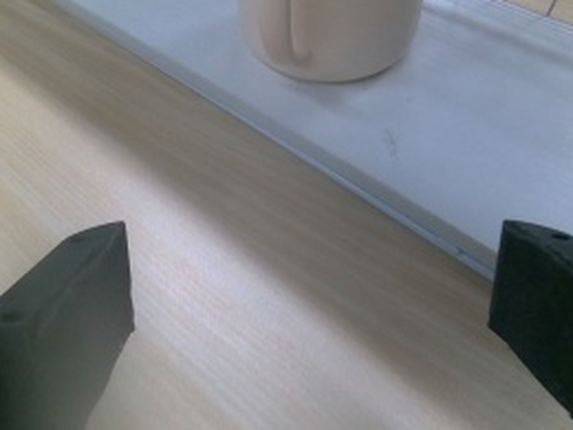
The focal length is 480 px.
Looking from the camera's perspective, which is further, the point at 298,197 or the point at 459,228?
the point at 298,197

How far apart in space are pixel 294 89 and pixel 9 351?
6.93 inches

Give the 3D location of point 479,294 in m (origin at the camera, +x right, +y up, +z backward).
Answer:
(0.070, -0.029, -0.175)

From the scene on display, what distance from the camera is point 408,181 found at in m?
0.184

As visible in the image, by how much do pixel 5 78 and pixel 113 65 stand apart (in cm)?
5.6

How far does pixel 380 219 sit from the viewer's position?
0.194 meters

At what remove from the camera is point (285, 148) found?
216mm

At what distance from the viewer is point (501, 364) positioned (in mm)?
160

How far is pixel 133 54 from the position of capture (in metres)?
0.258

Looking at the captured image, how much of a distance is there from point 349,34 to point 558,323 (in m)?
0.145

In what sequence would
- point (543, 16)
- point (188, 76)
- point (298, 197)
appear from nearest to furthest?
point (298, 197), point (188, 76), point (543, 16)

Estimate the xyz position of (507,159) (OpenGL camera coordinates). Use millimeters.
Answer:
(88, 22, -192)

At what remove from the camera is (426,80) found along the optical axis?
22.1 cm

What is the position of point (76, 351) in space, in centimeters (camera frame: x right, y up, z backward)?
(-3.3, -2.1, -7.4)

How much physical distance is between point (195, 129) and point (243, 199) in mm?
49

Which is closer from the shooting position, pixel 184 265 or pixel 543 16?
pixel 184 265

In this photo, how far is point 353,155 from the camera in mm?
192

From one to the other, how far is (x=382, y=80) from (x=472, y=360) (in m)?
0.126

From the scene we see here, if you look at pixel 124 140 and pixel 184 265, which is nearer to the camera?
pixel 184 265

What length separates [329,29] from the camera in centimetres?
19.1

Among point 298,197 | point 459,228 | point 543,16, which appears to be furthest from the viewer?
point 543,16

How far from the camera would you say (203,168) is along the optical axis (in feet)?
0.687

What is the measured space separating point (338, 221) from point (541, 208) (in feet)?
0.244
